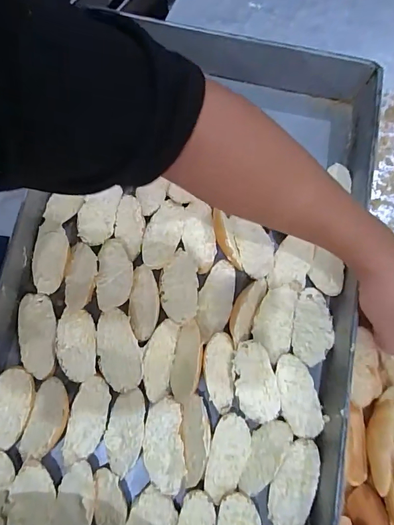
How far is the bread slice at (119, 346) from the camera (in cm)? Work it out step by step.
Opposite edges: (113, 309), (125, 392)
True span ≈ 9.1 cm
Span in pixels = √((125 - 113)² + (392 - 309)²) = 84 px
Focal length ≈ 370 px
Depth = focal length · true span / span in pixels = 370 · 9.1 / 84 = 40.1 cm
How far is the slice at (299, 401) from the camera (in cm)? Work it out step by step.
Opposite edges: (288, 353), (309, 439)
True span ≈ 9.5 cm
Span in pixels = √((309 - 288)² + (439 - 353)²) = 89 px
Depth = focal length · true span / span in pixels = 370 · 9.5 / 89 = 39.5 cm
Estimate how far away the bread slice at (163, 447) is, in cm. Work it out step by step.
Opposite edges: (167, 397), (174, 497)
True span ≈ 10.5 cm
Span in pixels = √((174 - 167)² + (497 - 397)²) = 100 px
Depth = focal length · true span / span in pixels = 370 · 10.5 / 100 = 38.9 cm
